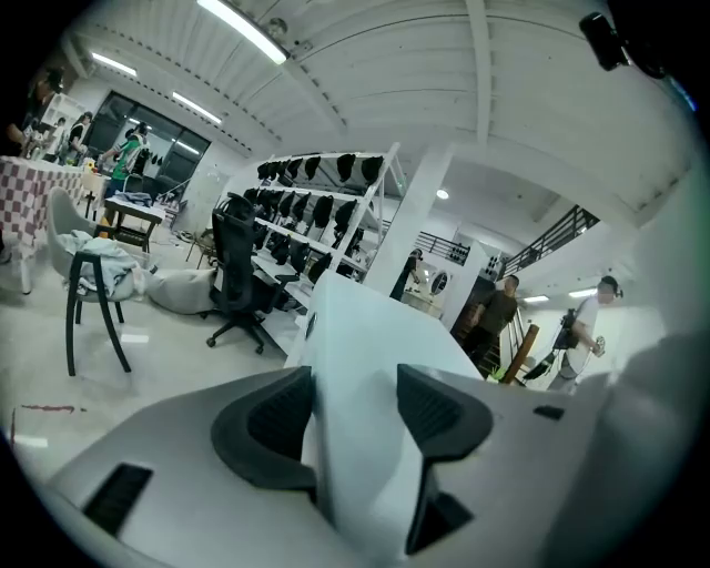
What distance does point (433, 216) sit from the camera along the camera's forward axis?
6.649 m

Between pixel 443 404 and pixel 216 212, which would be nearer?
pixel 443 404

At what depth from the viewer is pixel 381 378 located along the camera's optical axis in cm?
10.5

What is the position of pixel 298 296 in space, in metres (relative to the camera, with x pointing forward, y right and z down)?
(1.300, -0.447, 0.099)

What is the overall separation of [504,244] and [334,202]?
7.718 meters

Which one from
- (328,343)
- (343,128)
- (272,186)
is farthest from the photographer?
(343,128)

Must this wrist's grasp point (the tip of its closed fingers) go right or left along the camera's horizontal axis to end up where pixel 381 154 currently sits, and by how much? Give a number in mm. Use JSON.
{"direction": "right", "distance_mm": 199}

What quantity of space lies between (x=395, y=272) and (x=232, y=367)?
1.593m

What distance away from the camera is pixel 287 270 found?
56.72 inches

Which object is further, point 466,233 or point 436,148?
point 466,233

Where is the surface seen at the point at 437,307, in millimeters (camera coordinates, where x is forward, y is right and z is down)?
(3171, 1670, 475)

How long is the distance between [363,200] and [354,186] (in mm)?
469

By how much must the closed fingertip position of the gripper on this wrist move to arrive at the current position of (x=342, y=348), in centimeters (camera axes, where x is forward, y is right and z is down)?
(0.1, -1.7, -0.9)

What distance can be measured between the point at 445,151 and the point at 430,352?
7.032 ft

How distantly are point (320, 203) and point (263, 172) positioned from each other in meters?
1.543

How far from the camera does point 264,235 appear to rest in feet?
5.458

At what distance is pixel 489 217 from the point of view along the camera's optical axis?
211.42 inches

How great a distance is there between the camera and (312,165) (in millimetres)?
1433

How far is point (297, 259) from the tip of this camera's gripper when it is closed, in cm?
123.5

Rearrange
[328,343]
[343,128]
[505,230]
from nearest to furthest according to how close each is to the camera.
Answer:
[328,343]
[343,128]
[505,230]

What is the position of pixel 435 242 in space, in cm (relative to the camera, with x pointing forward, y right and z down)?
(663.2, 342.7, -179.5)

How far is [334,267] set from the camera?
3.855 ft

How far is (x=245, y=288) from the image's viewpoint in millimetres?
1063

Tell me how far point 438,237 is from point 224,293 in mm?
7425

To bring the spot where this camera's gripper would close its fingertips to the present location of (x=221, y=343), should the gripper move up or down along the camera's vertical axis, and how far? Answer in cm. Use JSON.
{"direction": "down", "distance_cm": 44.0}

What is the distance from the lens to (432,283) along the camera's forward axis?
3.869 meters
